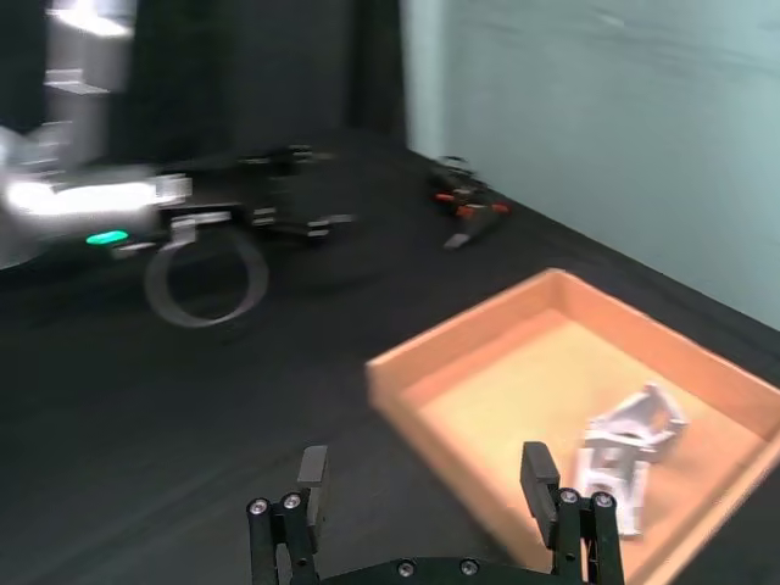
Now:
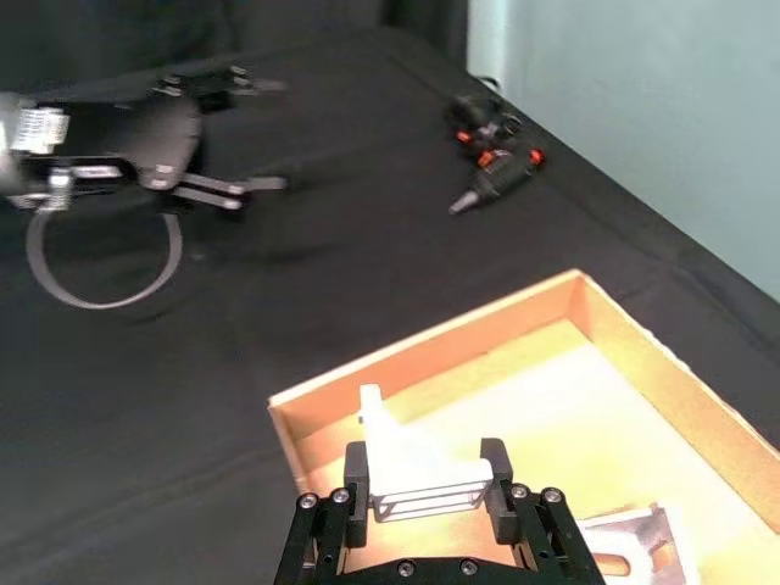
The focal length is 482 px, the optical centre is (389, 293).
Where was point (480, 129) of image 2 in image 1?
[456, 190]
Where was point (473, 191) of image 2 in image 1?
[461, 233]
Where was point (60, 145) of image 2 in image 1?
[189, 197]
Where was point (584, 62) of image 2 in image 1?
[506, 151]
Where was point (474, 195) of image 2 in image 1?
[465, 235]
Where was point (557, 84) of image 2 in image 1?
[486, 169]
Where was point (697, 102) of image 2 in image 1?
[596, 173]
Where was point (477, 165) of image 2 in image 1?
[456, 217]
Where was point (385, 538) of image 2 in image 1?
[469, 451]
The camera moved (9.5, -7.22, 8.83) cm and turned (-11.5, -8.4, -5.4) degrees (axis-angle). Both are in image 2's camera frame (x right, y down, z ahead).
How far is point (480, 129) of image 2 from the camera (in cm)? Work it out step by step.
Same point in image 1: (456, 190)
Lens distortion: small
Corrected for the turn = (456, 190) rotated by (11.5, 8.4, 5.4) degrees = (553, 88)
Parallax in x = 553 - 480 = 73 px
Pixels from centre = 553 - 389 = 164 px
Depth = (focal length * move right - pixels from centre * move ahead) / parallax = (482 * 9.5 - 164 * 8.83) / 73 = (4579 - 1448.12) / 73 = 3130.88 / 73 = 42.9 cm
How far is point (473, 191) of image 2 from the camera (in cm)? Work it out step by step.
Same point in image 1: (461, 233)
Lens distortion: small
Corrected for the turn = (461, 233) rotated by (11.5, 8.4, 5.4) degrees = (551, 138)
Parallax in x = 551 - 473 = 78 px
Pixels from centre = 551 - 389 = 162 px
Depth = (focal length * move right - pixels from centre * move ahead) / parallax = (482 * 9.5 - 162 * 8.83) / 78 = (4579 - 1430.46) / 78 = 3148.54 / 78 = 40.4 cm
